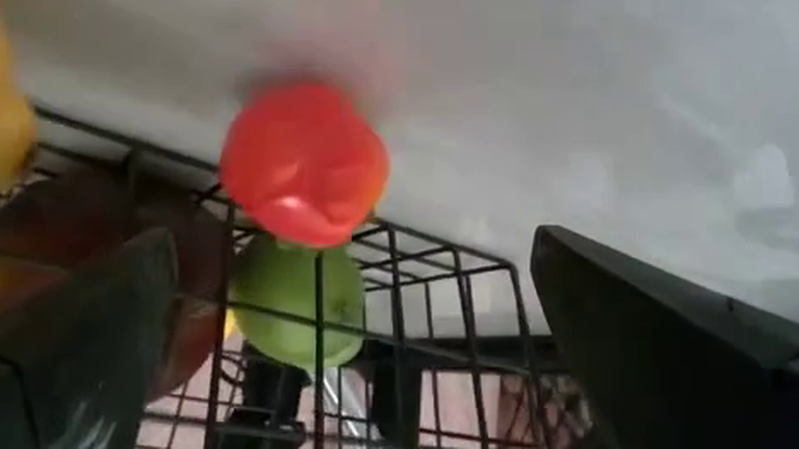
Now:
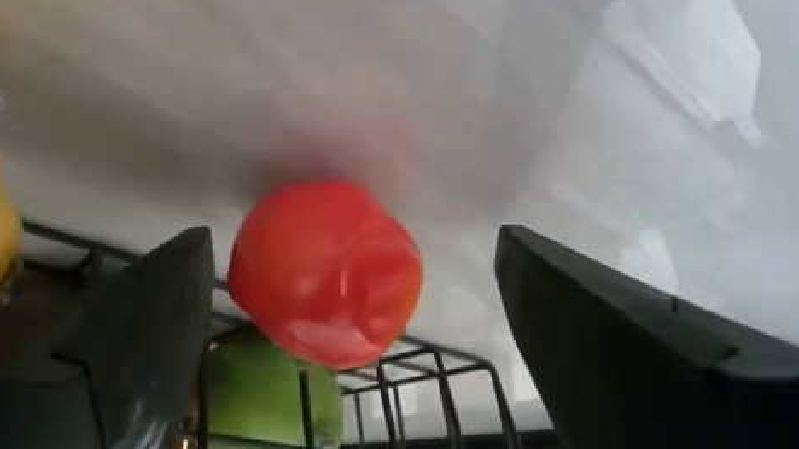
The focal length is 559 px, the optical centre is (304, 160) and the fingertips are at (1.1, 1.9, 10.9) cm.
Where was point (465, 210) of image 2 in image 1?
[463, 112]
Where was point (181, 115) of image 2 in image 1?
[179, 31]
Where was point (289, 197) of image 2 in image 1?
[268, 107]
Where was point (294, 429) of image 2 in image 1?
[309, 305]
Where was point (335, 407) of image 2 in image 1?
[357, 291]
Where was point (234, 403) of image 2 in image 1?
[262, 283]
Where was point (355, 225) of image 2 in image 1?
[324, 137]
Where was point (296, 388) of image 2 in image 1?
[311, 271]
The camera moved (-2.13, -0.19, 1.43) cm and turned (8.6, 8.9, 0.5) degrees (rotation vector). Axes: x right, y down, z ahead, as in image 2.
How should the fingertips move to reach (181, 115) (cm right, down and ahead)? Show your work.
Same point in image 1: (179, 31)
Lens distortion: small
Corrected for the turn = (179, 31) rotated by (-8.6, -8.9, -0.5) degrees = (87, 115)
Shift in x = 87 - 181 = -94 px
Pixels from centre = 87 - 304 = -217 px
Depth = (focal length * move right - pixels from centre * move ahead) / shift = (559 * (-2.13) - (-217) * 1.43) / (-94) = (-1190.67 - (-310.31)) / (-94) = -880.36 / (-94) = 9.4 cm
Right of the camera = (x - centre x) * depth / focal length = (181 - 304) * 9.4 / 559 = -2.1 cm
Down from the camera = (y - centre y) * depth / focal length = (115 - 160) * 9.4 / 559 = -0.8 cm
Offset = (right, down, depth) - fingertips = (-2.1, -0.8, 9.4) - (1.1, 1.9, 10.9) = (-3.2, -2.7, -1.5) cm
Would the fingertips close on that exact spot? no
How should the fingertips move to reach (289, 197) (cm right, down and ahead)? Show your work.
Same point in image 1: (268, 107)
Lens distortion: small
Corrected for the turn = (268, 107) rotated by (-8.6, -8.9, -0.5) degrees = (179, 192)
Shift in x = 179 - 289 = -110 px
Pixels from centre = 179 - 304 = -125 px
Depth = (focal length * move right - pixels from centre * move ahead) / shift = (559 * (-2.13) - (-125) * 1.43) / (-110) = (-1190.67 - (-178.75)) / (-110) = -1011.92 / (-110) = 9.2 cm
Right of the camera = (x - centre x) * depth / focal length = (289 - 304) * 9.2 / 559 = -0.2 cm
Down from the camera = (y - centre y) * depth / focal length = (197 - 160) * 9.2 / 559 = 0.6 cm
Offset = (right, down, depth) - fingertips = (-0.2, 0.6, 9.2) - (1.1, 1.9, 10.9) = (-1.3, -1.3, -1.7) cm
Would the fingertips close on that exact spot? maybe
